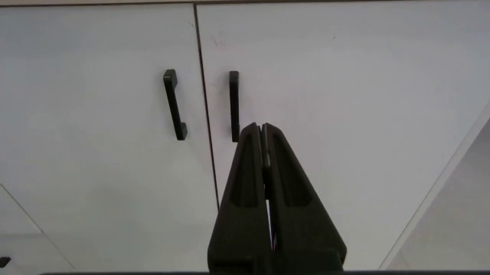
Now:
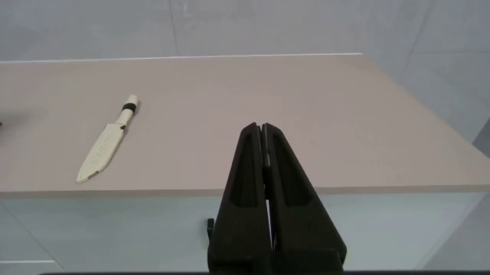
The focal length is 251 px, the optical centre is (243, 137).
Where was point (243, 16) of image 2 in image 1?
out of view
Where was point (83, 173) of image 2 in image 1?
out of view
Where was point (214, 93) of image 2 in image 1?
out of view
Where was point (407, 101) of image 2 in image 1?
out of view
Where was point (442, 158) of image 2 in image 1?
out of view
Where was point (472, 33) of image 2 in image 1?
out of view
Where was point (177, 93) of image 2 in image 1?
out of view
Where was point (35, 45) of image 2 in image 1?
out of view
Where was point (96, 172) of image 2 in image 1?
out of view
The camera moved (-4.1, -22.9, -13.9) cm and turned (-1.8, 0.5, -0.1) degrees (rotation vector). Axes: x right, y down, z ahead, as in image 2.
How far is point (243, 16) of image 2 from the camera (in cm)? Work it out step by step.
In image 1: out of view, so can't triangulate
Estimated depth ≈ 76.4 cm
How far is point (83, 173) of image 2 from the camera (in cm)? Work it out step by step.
In image 1: out of view, so can't triangulate
Estimated depth ≈ 38.8 cm
